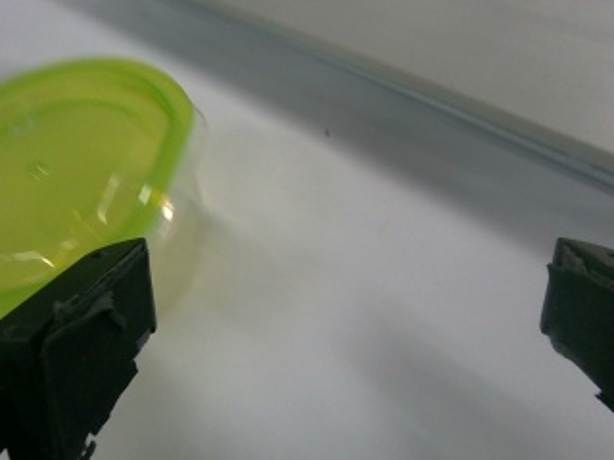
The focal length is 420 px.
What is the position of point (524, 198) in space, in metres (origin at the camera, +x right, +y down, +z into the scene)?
(0.090, -0.013, 0.170)

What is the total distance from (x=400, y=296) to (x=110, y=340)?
11.0 centimetres

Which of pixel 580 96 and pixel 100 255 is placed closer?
pixel 100 255

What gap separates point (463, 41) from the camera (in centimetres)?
20.0

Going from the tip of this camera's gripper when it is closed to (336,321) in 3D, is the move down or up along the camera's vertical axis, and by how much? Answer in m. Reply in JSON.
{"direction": "down", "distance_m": 0.028}

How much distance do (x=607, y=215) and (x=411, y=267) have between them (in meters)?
0.079

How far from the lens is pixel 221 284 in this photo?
0.173 m

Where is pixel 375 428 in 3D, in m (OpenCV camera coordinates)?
(0.023, 0.066, 0.137)

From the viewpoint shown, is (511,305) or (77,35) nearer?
(511,305)

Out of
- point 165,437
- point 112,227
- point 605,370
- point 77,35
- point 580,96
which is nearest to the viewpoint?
point 605,370

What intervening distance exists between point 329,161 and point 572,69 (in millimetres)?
114

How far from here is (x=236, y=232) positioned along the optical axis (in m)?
0.184

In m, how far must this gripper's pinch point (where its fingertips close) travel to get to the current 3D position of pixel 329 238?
0.063

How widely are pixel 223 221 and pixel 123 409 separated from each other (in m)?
0.084

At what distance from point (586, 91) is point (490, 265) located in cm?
8.8

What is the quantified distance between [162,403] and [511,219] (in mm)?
152

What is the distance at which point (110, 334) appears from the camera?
74 millimetres

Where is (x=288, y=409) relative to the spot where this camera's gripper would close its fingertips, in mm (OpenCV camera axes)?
(-16, 56, 32)

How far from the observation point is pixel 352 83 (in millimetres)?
219

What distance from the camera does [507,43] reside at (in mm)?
195

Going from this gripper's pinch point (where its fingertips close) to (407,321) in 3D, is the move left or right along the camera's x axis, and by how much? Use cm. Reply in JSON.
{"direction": "right", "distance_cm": 2.7}

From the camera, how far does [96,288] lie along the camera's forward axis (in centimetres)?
7.1

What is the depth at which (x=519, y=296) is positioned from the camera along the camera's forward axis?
151 millimetres

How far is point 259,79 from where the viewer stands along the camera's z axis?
233 mm

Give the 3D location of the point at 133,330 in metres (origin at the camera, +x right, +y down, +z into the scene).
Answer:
(-0.034, 0.020, 0.082)

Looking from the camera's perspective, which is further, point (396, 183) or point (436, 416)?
point (396, 183)

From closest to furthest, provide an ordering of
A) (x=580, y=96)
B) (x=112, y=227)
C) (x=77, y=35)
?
(x=112, y=227) < (x=580, y=96) < (x=77, y=35)
